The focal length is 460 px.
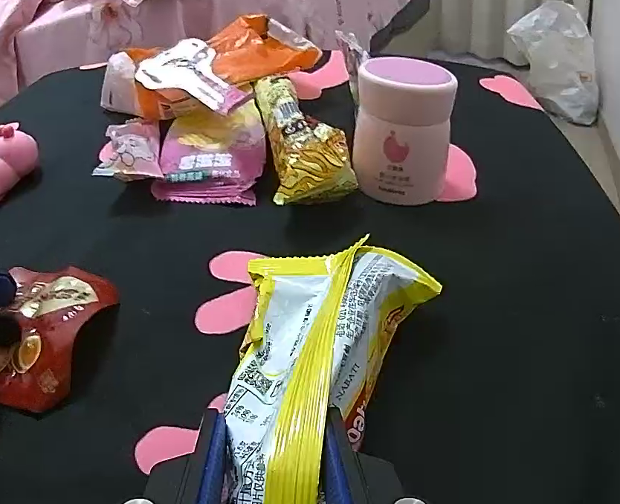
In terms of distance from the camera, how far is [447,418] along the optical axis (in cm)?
14.4

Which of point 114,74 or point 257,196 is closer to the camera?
point 257,196

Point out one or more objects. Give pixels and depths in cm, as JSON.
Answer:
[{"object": "yellow wrapper", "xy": [314, 360], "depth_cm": 11.9}]

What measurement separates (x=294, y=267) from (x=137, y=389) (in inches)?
2.91

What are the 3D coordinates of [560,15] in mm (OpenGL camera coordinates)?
(948, 909, -1374)

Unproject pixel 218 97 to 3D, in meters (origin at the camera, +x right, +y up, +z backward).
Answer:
(-0.049, 0.088, -0.245)

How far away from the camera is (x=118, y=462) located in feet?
0.426

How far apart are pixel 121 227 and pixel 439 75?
0.179 meters

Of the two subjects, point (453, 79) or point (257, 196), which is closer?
point (453, 79)

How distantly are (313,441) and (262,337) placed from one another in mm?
49

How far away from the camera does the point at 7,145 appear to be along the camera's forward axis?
0.810 feet

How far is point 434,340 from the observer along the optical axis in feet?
0.555

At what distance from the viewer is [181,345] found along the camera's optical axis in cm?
16.8

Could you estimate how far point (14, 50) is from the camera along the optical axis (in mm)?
587

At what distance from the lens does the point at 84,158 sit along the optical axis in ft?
0.929

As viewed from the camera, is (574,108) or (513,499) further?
(574,108)

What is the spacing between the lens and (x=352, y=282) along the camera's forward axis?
14.4 centimetres

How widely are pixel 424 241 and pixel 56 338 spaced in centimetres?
16.6
